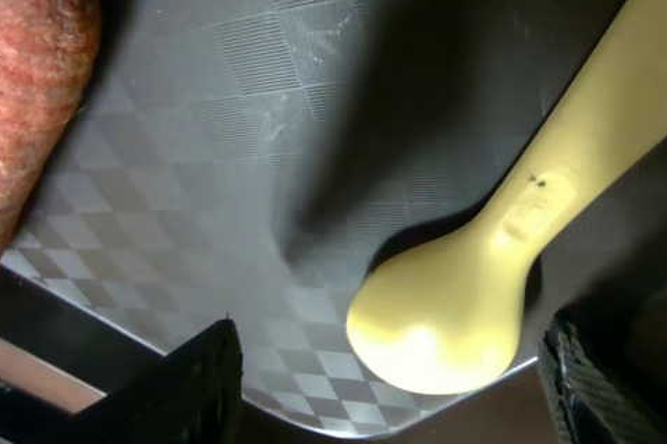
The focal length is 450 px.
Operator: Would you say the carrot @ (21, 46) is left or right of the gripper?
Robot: left
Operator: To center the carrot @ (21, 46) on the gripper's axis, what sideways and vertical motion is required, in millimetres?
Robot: 62 to the left; 62 up
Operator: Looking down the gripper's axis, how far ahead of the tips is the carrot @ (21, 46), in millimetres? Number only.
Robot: 7
